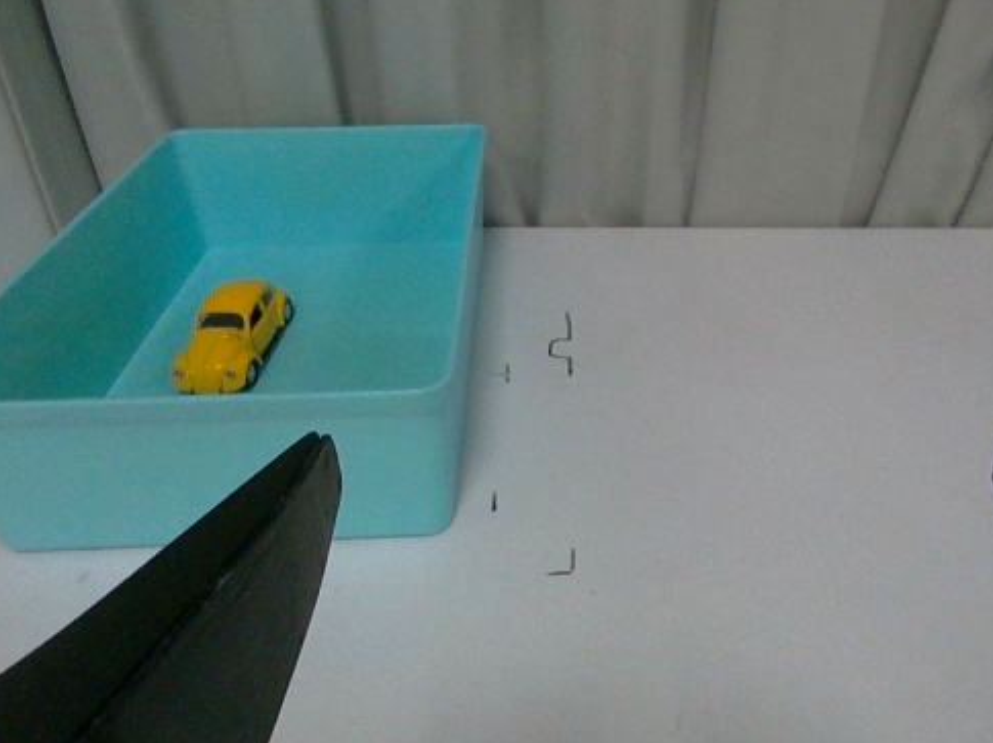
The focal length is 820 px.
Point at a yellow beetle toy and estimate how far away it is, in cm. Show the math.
Pixel: (236, 336)
Opposite edges: (197, 322), (263, 358)
Size in pixels = √((263 − 197)² + (358 − 322)²) = 75 px
Physical size ≈ 4.5 cm
Distance from the camera = focal length × physical size / size in pixels = 820 × 4.5 / 75 = 49.2 cm
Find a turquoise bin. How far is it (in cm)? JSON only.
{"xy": [420, 443], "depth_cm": 36.4}
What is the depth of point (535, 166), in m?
0.604
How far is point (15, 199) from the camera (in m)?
0.576
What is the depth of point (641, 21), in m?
0.550
